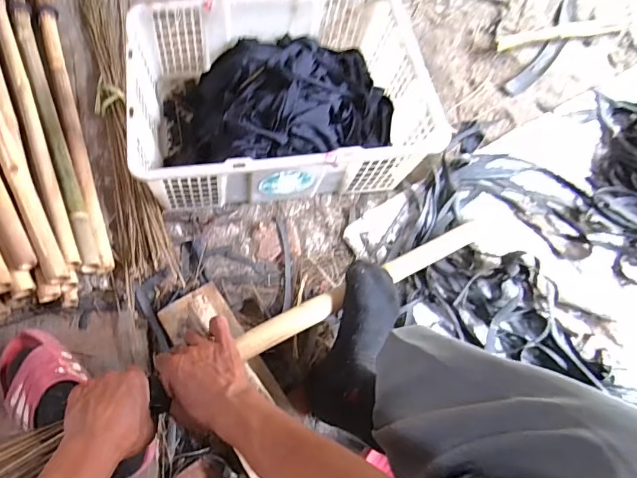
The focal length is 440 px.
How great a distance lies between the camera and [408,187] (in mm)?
821

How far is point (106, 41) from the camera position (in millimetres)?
828

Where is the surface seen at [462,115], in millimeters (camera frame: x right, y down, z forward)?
(263, -237, 899)

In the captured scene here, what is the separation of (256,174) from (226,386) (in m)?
0.323

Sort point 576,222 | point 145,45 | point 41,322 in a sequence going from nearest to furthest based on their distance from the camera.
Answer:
point 41,322 < point 145,45 < point 576,222

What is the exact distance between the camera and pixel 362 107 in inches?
30.14

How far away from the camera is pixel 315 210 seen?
0.780 m

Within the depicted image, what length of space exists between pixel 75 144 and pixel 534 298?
31.74 inches

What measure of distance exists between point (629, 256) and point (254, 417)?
0.691 meters

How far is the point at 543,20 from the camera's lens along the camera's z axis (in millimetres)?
1002

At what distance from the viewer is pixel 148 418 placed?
18.25 inches

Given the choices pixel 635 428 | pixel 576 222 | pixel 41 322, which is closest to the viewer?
pixel 635 428

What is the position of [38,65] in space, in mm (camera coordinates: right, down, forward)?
(-514, -318, 719)

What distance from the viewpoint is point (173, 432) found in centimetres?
61.3

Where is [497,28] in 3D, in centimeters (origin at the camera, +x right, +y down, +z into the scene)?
(35.9, -43.9, 98.1)

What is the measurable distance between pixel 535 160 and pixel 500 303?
30.2 centimetres

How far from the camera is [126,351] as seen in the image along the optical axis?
641mm

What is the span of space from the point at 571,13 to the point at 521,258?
0.586 m

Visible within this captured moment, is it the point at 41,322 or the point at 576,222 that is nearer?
the point at 41,322

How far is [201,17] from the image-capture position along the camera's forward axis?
0.735 m

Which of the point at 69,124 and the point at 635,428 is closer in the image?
the point at 635,428

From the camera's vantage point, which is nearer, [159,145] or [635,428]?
[635,428]

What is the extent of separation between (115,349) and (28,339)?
0.131 m
